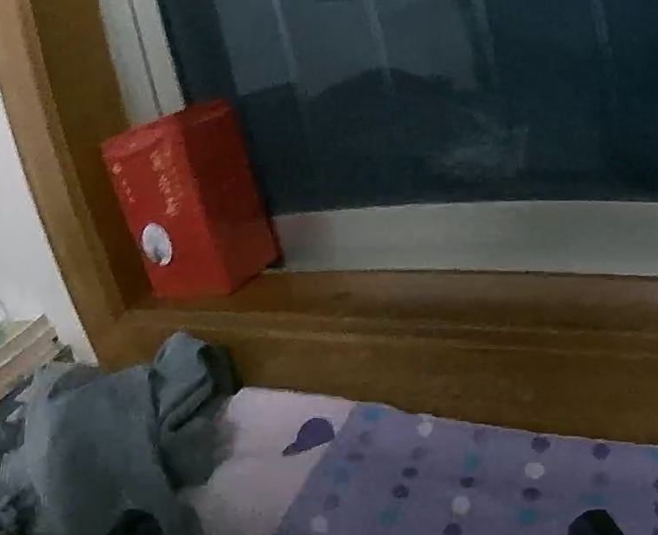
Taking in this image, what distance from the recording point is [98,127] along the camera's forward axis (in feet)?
1.752

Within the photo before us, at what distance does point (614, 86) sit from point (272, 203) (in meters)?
0.362

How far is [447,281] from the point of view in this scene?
437mm

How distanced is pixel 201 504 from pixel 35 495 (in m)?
0.151

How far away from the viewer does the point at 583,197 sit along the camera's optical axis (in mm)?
397

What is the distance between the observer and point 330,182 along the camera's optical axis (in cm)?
52.8

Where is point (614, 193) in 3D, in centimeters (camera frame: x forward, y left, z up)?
(38.1, -22.2, 6.6)

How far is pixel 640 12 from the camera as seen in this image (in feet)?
1.040

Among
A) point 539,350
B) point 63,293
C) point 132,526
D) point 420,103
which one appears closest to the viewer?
point 132,526

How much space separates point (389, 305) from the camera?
1.384 ft

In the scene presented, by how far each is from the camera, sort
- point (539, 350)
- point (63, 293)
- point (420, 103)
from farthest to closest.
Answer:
point (63, 293) > point (420, 103) > point (539, 350)

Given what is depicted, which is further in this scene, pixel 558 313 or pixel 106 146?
pixel 106 146

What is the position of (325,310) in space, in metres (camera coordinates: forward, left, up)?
(0.441, 0.003, -0.035)

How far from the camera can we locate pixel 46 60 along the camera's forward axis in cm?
48.0

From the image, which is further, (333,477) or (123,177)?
(123,177)

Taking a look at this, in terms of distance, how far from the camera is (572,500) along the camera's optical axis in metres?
0.272

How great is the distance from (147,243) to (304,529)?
13.73 inches

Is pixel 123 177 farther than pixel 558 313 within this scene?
Yes

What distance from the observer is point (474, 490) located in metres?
0.303

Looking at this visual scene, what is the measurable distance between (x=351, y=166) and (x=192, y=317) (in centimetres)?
20.9

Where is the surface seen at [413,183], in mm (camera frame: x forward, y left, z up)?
(481, -76, 77)

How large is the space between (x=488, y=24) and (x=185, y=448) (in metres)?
0.406

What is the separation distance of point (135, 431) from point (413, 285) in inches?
9.97
